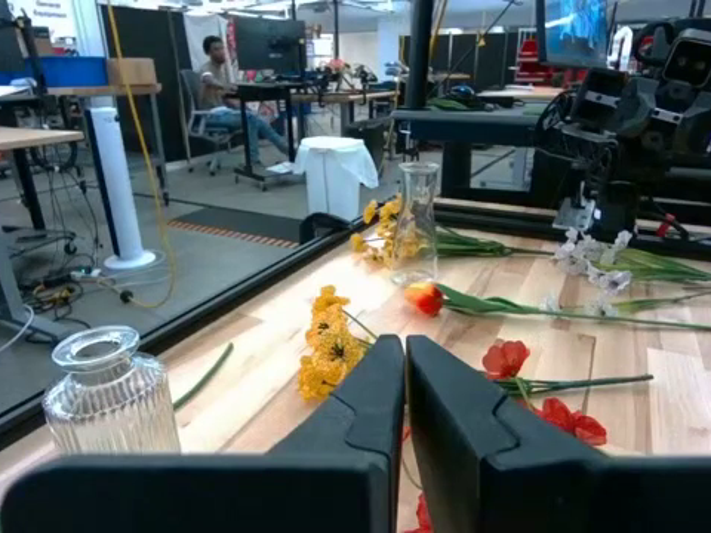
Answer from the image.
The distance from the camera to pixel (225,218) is 3.770 metres.
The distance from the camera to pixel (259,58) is 4.219 metres.
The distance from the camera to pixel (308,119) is 4.994 metres.
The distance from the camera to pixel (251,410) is 0.371 metres.
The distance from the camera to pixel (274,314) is 0.518 metres.
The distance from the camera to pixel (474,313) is 0.507 metres.
